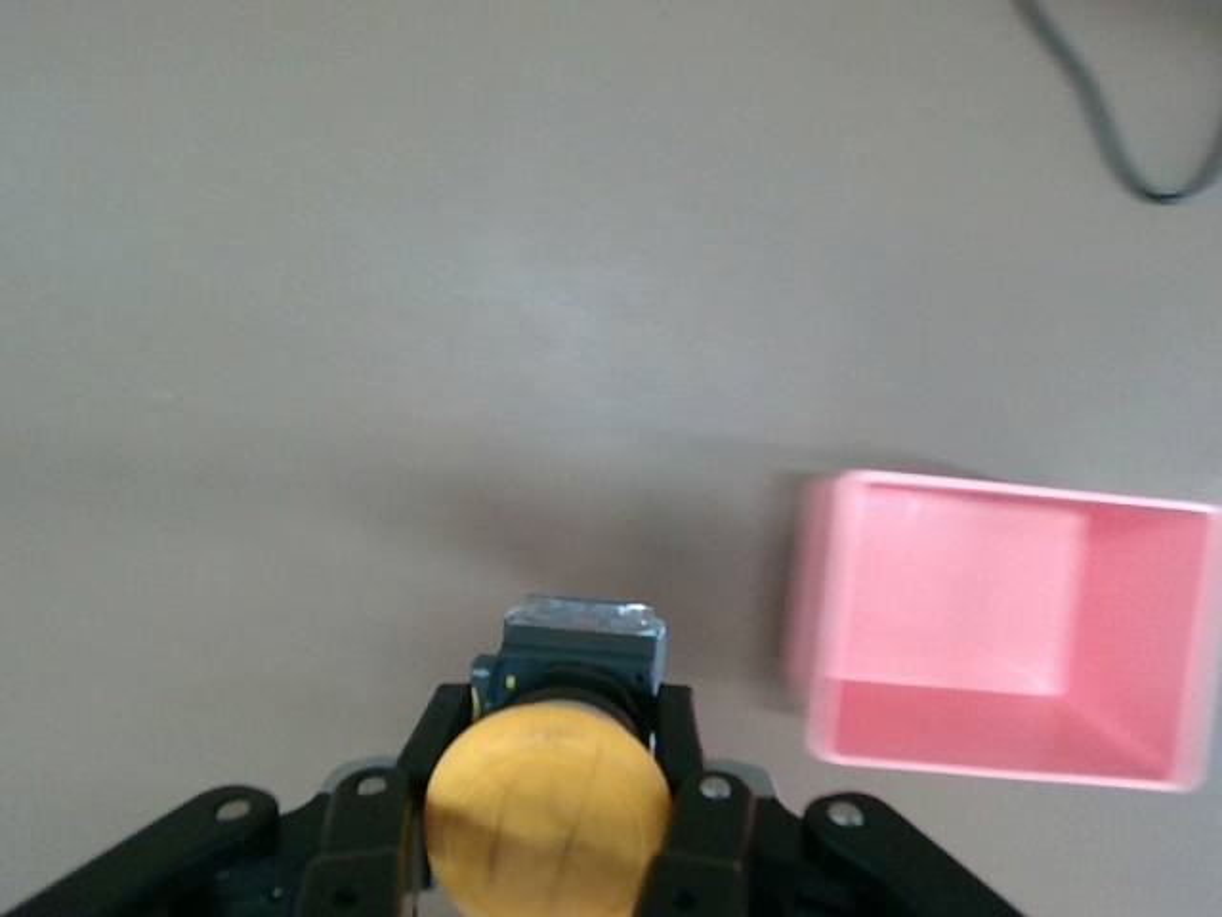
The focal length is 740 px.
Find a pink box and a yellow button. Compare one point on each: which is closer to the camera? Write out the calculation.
Pink box: at (990, 629), depth ≈ 34.0 cm
Yellow button: at (545, 801), depth ≈ 10.8 cm
Comparison: 10.8 < 34.0
Closer: yellow button
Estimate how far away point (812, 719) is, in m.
0.28
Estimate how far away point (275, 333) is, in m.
0.32
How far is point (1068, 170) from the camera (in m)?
0.33
